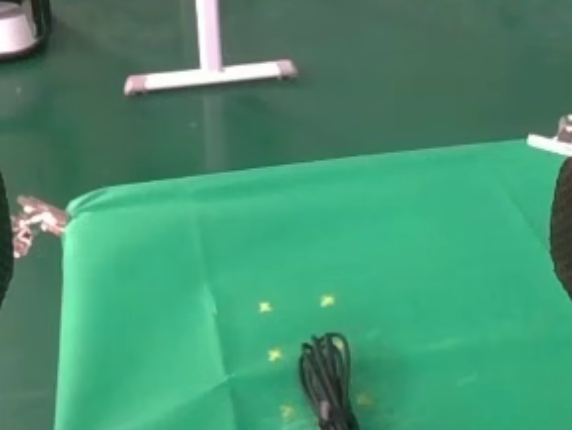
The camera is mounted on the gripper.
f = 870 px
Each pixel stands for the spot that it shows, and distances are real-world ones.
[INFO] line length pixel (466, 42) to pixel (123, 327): 151 cm
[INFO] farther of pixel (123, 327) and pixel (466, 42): pixel (466, 42)
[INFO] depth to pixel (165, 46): 208 cm
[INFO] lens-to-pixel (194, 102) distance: 189 cm
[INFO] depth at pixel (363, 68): 200 cm
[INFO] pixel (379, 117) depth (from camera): 184 cm
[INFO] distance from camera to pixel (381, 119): 183 cm
